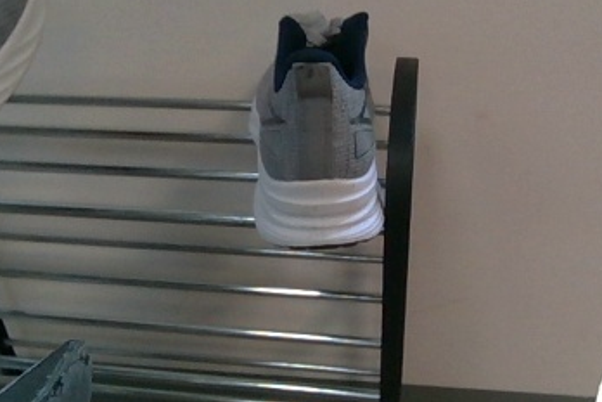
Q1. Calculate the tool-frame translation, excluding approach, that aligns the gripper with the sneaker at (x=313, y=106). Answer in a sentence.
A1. Shift 0.5 inches to the left and 2.7 inches down.

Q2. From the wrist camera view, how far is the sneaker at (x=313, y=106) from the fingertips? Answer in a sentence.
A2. The gap is 11.2 inches.

